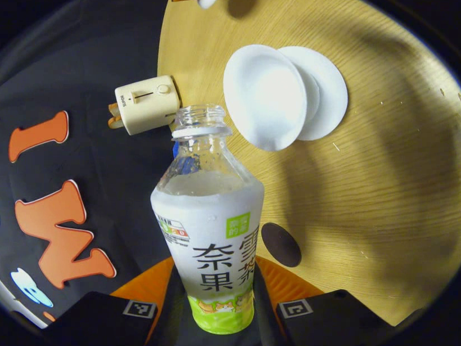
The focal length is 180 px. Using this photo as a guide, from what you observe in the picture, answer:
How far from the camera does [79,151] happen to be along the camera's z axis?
1.546 feet

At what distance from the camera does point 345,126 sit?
13.5cm

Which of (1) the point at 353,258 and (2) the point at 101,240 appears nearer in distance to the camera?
(1) the point at 353,258

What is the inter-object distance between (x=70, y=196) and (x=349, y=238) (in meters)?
0.707

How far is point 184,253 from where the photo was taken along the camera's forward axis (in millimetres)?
78

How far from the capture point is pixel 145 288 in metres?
0.075

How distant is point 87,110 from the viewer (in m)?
0.522

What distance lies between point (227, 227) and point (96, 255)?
0.595 metres

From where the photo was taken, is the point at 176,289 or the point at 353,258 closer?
the point at 176,289

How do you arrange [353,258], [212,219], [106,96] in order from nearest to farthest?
1. [212,219]
2. [353,258]
3. [106,96]

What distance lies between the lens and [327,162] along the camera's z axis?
169 millimetres

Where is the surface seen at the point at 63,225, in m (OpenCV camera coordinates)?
(-0.536, 0.187, 0.370)

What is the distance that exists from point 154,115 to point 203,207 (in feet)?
1.457

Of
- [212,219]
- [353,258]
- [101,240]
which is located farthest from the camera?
[101,240]

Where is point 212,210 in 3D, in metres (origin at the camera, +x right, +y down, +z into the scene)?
(-0.007, 0.017, 0.070)

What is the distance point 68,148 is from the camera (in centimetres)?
45.2

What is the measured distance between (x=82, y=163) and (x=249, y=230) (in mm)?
645

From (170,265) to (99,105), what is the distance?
0.772 metres

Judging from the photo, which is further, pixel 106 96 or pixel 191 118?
pixel 106 96

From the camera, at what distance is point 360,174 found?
0.137 m

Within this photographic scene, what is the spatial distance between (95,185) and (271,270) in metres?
0.584

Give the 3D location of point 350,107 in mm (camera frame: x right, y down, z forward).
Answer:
(105, -65, 122)

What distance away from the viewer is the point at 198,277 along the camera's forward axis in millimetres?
82
